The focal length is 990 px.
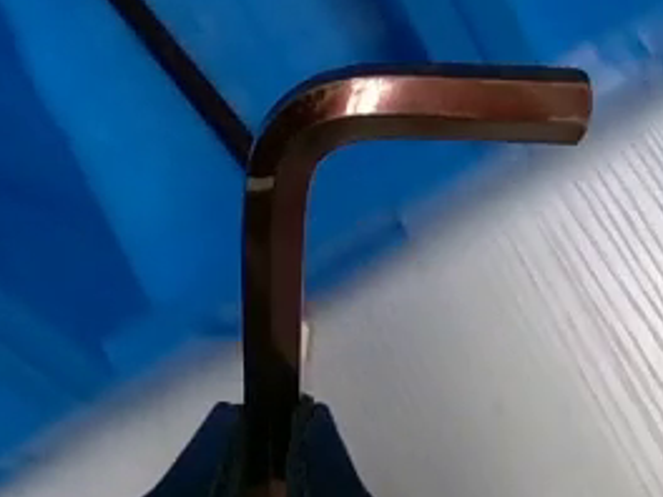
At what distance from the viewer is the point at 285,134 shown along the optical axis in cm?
12.1

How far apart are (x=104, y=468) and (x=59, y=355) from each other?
9.2cm

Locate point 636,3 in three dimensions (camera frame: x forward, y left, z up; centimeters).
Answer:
(32.9, -10.0, 8.0)

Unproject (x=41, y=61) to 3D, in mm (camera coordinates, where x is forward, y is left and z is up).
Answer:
(381, 112, 72)

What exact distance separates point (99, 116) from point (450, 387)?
6.57 inches

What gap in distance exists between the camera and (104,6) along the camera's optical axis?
0.38 metres

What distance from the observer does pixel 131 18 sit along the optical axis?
37.2 centimetres

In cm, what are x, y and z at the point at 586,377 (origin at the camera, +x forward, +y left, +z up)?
(31.6, -8.2, -4.2)

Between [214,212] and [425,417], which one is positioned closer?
[425,417]

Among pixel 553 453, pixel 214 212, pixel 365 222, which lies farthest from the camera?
pixel 214 212

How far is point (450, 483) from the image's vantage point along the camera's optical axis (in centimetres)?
32.2

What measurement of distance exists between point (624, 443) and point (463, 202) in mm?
95

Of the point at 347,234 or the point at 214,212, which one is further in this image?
the point at 214,212

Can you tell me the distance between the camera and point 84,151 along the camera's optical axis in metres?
0.37

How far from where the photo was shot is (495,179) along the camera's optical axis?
1.094 ft

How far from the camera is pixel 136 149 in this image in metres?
0.37

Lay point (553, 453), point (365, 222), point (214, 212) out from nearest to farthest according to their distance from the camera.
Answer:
point (365, 222) < point (553, 453) < point (214, 212)

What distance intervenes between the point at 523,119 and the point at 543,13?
232 millimetres

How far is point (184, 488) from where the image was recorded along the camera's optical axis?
105 millimetres

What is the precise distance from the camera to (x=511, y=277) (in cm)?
32.8

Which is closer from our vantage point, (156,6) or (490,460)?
(490,460)

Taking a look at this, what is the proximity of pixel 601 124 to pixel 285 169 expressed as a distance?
0.23 metres

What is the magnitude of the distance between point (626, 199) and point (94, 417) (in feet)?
0.66
